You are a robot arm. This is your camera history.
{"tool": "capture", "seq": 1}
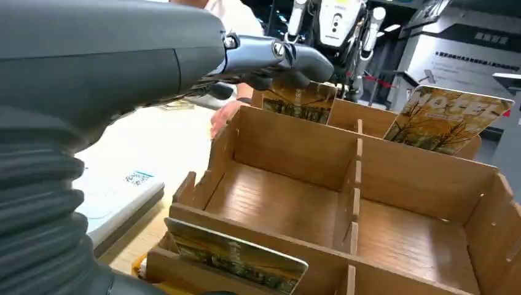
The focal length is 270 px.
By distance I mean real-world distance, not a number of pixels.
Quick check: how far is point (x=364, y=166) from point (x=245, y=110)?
About 103 mm
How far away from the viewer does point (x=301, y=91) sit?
About 191 mm
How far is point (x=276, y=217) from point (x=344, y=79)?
About 2111 mm
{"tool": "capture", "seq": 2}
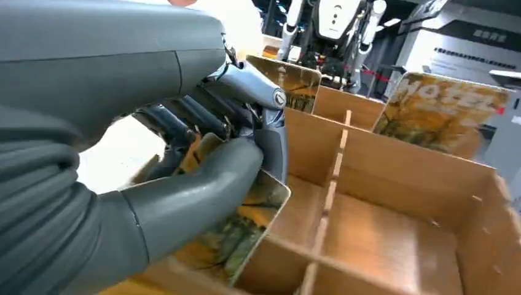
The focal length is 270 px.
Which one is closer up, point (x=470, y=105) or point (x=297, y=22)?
Point (x=470, y=105)
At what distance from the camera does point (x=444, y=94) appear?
About 158 mm
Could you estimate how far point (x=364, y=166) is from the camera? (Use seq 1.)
About 205 mm
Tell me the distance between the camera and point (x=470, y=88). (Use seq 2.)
About 151 mm
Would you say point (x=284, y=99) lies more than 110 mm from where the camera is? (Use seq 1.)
Yes
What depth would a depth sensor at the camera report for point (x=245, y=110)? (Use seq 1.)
About 215 mm
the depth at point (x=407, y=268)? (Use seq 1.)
About 168 mm
